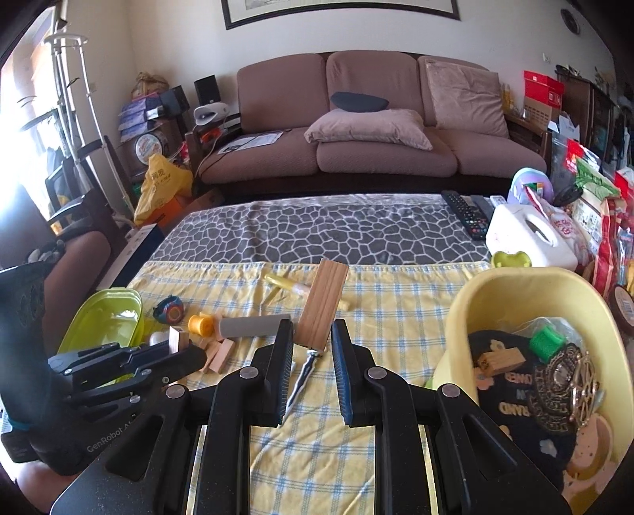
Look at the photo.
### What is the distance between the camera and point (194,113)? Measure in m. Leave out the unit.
1.064

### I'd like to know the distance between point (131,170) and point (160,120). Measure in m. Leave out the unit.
0.440

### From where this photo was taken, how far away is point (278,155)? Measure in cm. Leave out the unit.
100.6

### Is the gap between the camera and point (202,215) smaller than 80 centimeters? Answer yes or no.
Yes.

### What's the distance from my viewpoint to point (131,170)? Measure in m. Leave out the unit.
1.384

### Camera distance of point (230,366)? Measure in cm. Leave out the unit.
29.3

